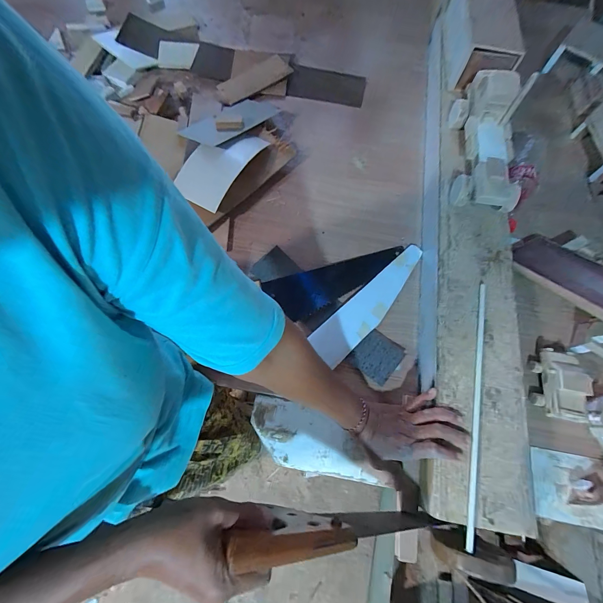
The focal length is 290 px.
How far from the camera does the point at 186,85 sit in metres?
0.689

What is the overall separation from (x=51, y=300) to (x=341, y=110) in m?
0.744

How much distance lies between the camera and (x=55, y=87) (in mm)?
110

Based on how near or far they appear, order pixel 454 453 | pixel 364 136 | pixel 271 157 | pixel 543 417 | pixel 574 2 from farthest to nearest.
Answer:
1. pixel 574 2
2. pixel 364 136
3. pixel 271 157
4. pixel 543 417
5. pixel 454 453

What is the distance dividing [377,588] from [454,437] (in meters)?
0.949

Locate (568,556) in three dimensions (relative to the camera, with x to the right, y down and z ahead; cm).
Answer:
(78.7, 75.2, 86.4)

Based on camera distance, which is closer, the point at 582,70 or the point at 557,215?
the point at 557,215

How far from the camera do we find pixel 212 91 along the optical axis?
2.231 ft

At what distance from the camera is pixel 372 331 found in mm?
481

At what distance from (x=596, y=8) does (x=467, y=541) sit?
1.501 meters

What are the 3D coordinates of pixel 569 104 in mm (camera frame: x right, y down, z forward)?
(621, -457, 680)

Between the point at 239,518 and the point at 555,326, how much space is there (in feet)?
1.890

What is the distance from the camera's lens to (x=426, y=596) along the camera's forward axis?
961mm

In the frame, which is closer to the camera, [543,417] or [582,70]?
[543,417]

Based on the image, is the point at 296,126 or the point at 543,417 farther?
the point at 296,126

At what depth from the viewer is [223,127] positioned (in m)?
0.571

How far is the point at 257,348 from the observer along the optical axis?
246 mm

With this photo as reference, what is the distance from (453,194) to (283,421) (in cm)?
46.0

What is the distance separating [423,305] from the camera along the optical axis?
1.680ft

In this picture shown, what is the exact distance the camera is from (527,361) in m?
0.476

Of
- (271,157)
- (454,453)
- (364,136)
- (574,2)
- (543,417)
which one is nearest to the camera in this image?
(454,453)

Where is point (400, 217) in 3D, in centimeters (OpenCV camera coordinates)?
(19.3, -16.3, 57.2)

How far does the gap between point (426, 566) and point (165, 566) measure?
1.194 m
